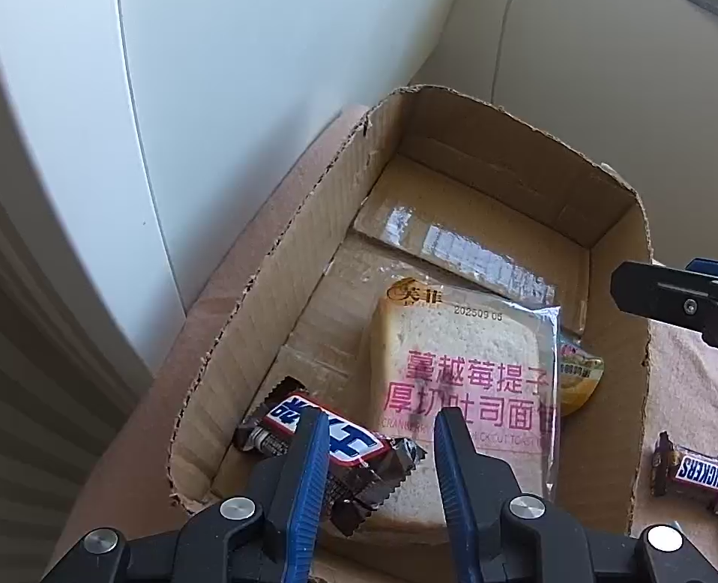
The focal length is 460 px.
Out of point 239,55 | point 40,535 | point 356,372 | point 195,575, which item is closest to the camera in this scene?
point 195,575

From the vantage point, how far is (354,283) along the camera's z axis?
0.25 metres

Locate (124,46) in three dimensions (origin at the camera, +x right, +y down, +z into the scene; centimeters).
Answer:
(-6.4, -6.6, 10.0)

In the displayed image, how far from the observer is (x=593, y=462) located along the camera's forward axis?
7.37 inches

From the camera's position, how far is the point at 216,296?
23.5 centimetres

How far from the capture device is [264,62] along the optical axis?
188 mm

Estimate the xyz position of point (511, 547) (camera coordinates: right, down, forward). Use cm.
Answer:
(2.7, 4.5, 6.9)

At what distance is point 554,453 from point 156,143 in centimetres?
19.6

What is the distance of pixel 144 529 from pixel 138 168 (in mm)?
151

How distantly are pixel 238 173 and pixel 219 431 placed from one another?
0.408 ft

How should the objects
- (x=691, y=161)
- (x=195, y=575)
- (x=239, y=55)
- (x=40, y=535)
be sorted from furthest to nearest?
(x=691, y=161) > (x=40, y=535) > (x=239, y=55) > (x=195, y=575)

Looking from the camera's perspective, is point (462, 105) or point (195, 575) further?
point (462, 105)

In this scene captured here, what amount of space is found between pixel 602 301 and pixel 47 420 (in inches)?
16.98

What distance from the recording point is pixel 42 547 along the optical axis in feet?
1.12

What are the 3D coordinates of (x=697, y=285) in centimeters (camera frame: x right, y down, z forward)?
(11.0, -0.3, 12.0)

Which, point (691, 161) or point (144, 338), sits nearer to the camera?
point (144, 338)

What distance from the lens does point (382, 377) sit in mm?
189

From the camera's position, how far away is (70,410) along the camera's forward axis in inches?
13.65

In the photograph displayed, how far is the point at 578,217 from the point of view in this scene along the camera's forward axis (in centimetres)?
28.4

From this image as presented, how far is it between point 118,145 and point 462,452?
0.396 ft

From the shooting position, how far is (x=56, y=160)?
0.09 meters

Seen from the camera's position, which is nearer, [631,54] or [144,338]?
[144,338]

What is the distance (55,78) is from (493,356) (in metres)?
0.18
